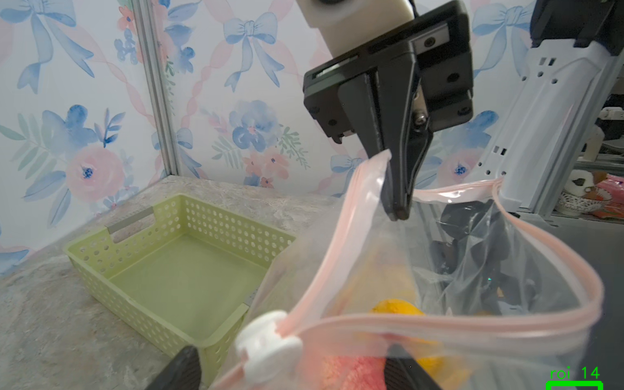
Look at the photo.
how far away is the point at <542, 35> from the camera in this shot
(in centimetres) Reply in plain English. Seen from the camera, the point at <542, 35> lies at a depth of 36.7 centimeters.
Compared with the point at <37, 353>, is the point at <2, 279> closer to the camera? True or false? false
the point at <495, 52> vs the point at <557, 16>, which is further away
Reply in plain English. Looking at the point at <495, 52> and the point at <557, 16>, the one further back is the point at <495, 52>.
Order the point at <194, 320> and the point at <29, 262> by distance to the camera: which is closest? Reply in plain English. Between the point at <29, 262> and the point at <194, 320>, the nearer to the camera turns out to be the point at <194, 320>.
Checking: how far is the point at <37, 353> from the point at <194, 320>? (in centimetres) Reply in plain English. The actual distance between the point at <37, 353> and the point at <194, 320> is close to 19.2 centimeters.
